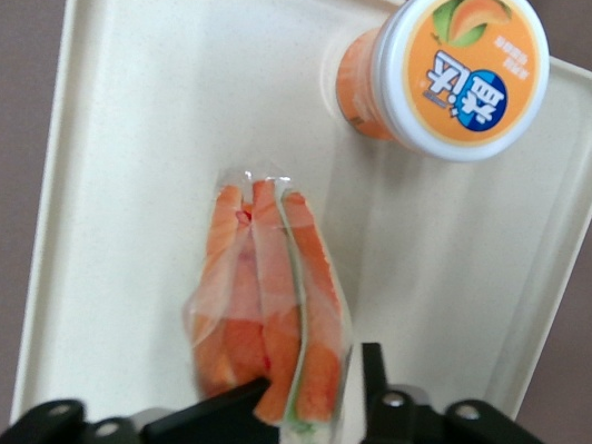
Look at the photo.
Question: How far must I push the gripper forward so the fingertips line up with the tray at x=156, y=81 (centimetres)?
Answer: 4.0 cm

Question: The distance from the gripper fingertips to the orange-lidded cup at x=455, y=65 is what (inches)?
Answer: 4.3 in

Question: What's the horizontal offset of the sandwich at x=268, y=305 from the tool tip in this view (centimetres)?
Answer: left 1.5 cm

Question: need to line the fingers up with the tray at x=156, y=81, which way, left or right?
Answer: left

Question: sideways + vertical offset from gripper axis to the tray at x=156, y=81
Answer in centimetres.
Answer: left 7.3 cm, up 10.6 cm

